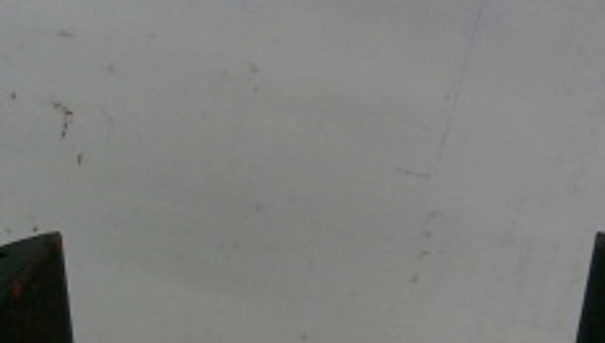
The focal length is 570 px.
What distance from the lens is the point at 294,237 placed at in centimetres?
26.0

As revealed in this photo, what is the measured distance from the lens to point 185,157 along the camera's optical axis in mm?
254

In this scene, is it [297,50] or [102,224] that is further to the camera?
[102,224]

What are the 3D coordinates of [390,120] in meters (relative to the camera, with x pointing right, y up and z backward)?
(0.037, 0.021, -0.245)

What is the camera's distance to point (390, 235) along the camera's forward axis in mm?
257

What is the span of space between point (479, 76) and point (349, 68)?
53 millimetres

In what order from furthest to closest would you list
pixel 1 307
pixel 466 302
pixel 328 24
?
pixel 466 302
pixel 328 24
pixel 1 307

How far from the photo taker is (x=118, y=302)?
274mm

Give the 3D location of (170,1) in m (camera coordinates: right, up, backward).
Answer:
(-0.055, 0.070, -0.239)

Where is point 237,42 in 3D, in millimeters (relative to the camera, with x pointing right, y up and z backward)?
(-28, 53, -241)

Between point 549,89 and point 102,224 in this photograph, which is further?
point 102,224

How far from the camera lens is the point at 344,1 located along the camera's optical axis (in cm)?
23.5

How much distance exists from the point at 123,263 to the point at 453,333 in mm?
162

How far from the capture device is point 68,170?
0.26 m

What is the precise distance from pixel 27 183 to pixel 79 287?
0.187 ft

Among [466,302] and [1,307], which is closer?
[1,307]

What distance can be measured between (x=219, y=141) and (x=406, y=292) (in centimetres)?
11.1

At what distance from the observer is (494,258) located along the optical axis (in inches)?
10.09

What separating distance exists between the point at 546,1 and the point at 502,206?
0.08 m

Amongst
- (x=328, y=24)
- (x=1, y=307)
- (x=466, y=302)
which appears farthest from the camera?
(x=466, y=302)

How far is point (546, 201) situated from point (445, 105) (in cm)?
6.1

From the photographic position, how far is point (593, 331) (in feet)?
0.29

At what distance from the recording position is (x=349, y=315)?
0.877 ft
